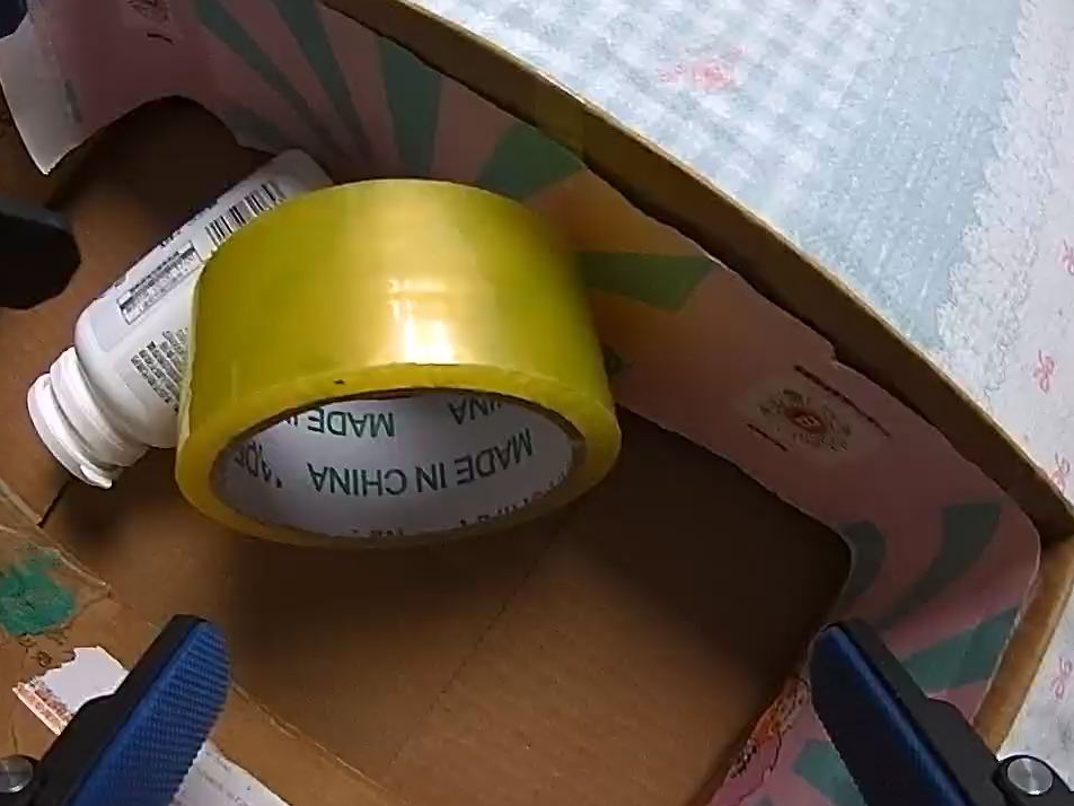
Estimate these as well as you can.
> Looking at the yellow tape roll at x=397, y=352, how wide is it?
roughly 7.7 cm
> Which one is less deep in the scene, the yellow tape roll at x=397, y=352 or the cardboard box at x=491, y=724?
the yellow tape roll
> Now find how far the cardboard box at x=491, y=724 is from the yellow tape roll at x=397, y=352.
roughly 12.7 cm
